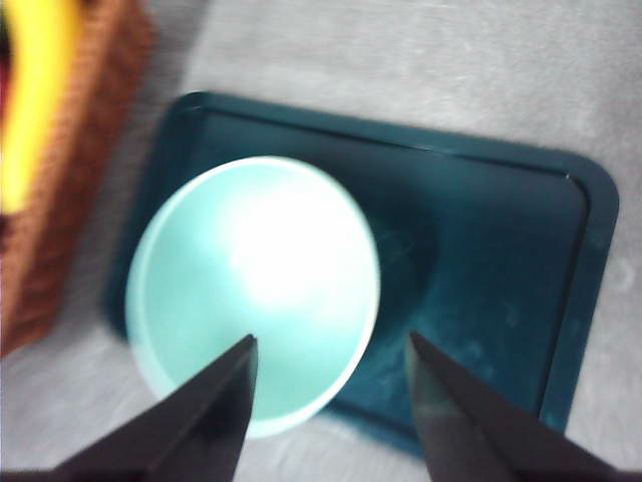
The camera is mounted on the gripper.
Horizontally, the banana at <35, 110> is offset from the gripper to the left.
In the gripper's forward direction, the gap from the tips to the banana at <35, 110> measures 18 cm.
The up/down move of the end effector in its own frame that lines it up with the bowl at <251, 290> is 5 cm down.
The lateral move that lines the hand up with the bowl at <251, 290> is 5 cm left.
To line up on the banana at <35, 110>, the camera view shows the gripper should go up.
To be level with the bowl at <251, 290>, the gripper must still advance 13 cm.
